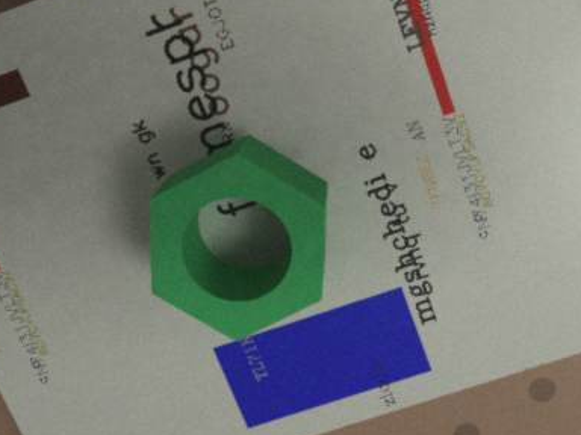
The actual distance between the book at [372, 73] and the nut at [217, 280] is close to 2.4 inches.
Along the camera's viewing axis, the nut at [217, 280] is 7.7 inches out.
Measured from the camera, the book at [372, 73] is 7.5 inches away.
